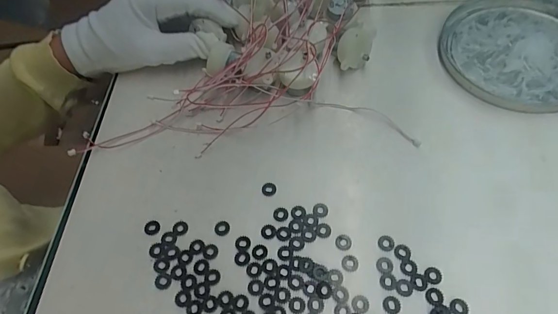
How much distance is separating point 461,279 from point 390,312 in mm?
50

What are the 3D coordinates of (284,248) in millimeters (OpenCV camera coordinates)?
(4, 62, 251)

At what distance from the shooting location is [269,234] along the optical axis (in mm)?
257

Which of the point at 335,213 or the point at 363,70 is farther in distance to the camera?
the point at 363,70

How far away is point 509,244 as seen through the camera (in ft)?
0.780

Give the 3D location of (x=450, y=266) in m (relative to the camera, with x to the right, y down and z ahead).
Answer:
(0.110, 0.070, 0.237)

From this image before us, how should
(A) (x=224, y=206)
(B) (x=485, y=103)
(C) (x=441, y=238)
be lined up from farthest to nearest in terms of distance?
(B) (x=485, y=103) > (A) (x=224, y=206) > (C) (x=441, y=238)

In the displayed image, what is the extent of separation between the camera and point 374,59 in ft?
1.052

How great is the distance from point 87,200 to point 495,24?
383mm

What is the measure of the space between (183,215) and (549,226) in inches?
9.76

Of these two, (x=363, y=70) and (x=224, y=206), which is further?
(x=363, y=70)

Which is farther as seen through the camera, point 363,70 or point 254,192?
point 363,70

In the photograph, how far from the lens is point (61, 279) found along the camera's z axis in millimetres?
246

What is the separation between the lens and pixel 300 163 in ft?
0.930

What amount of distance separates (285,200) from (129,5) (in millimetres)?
209

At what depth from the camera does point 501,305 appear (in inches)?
8.76

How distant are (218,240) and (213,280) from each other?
2.7 centimetres

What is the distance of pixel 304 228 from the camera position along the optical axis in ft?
0.842

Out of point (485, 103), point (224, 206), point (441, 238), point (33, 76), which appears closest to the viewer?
point (441, 238)

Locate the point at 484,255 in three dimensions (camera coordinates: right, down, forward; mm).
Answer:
(132, 63, 237)

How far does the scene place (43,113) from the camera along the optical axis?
35.3 centimetres

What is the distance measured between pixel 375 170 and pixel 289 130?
0.075 meters

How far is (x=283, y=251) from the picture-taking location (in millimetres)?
250
